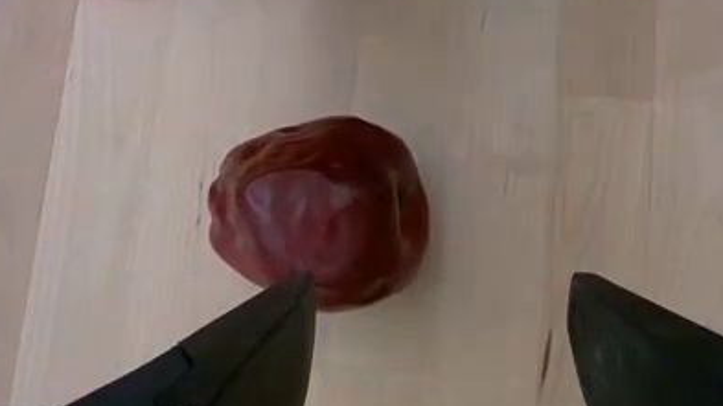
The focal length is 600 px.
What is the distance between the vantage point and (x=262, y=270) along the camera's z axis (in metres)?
0.22

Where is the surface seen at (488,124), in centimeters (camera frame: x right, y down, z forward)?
(6.0, -3.7, 27.7)

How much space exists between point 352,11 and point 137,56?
106mm

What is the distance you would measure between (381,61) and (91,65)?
14.1 cm

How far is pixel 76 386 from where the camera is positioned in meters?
0.28

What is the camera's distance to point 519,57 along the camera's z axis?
280 millimetres

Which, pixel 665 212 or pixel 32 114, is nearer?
pixel 665 212

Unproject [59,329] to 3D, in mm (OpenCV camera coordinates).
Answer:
(-137, 58, 279)

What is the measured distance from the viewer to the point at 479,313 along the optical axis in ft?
0.87

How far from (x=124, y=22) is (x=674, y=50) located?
266 mm

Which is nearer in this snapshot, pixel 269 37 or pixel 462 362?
pixel 462 362

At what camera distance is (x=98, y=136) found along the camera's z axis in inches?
11.38

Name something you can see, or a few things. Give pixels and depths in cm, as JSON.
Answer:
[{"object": "dark red apple", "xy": [319, 208], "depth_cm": 20.5}]

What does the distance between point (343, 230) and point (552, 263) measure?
11.4 centimetres

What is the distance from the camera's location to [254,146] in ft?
0.77

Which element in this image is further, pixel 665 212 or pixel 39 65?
pixel 39 65

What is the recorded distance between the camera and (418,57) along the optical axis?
283mm

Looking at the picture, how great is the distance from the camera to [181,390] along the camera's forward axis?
6.5 centimetres
